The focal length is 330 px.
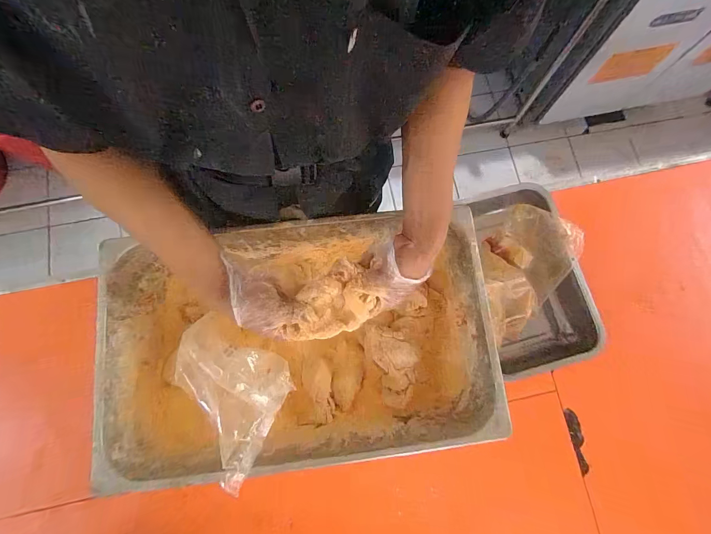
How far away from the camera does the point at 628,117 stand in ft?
4.71

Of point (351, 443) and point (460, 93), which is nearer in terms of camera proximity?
point (460, 93)

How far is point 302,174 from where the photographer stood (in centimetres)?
36.2

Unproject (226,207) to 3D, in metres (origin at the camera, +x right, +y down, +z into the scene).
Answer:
(-0.158, -0.073, 0.404)

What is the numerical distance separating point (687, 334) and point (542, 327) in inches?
15.66

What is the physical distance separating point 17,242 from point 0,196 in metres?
0.24

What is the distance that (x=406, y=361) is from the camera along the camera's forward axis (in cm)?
47.4

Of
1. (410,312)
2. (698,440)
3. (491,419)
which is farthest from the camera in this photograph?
(698,440)

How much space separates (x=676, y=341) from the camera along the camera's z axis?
70.9 cm

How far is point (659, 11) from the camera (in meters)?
1.11

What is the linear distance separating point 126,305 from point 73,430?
1.243 feet

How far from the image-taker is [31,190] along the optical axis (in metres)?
1.43

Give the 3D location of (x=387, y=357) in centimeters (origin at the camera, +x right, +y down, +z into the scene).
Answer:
(4.8, 13.5, 48.4)

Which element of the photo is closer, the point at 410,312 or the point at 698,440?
the point at 410,312

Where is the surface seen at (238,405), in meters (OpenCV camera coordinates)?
(-0.143, 0.170, 0.403)

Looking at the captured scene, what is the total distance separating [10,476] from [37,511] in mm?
79

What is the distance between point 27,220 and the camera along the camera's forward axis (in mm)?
1547

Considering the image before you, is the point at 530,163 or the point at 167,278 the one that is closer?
the point at 167,278

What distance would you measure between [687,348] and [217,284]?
984mm

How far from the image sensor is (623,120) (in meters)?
1.47

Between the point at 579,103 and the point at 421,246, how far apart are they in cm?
172.7

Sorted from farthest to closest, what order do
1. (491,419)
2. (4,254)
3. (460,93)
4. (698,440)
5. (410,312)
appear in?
(4,254)
(698,440)
(410,312)
(491,419)
(460,93)

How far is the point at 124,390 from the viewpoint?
17.78 inches
